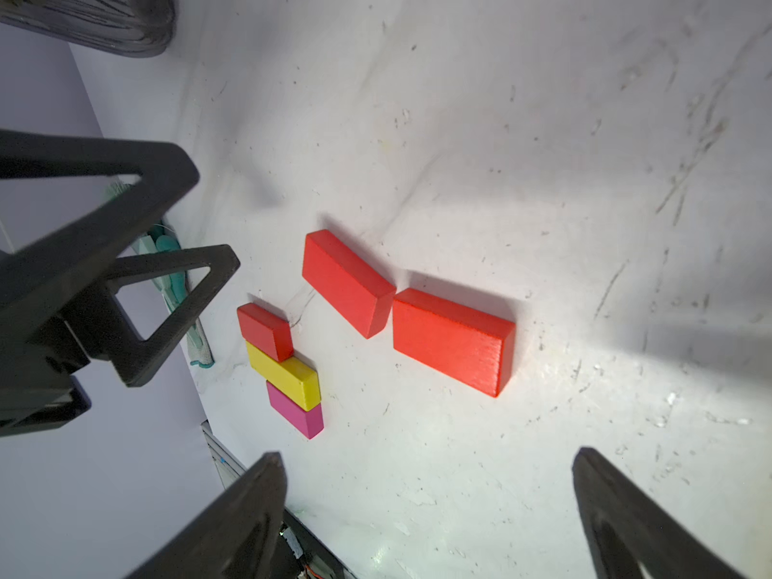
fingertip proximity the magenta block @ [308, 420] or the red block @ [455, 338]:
red block
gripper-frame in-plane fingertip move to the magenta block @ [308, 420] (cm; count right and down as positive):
-9.8, 12.5
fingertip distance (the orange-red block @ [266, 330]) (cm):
21.2
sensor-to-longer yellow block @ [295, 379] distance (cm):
25.5
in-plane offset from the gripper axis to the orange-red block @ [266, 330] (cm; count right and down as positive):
-13.1, 6.1
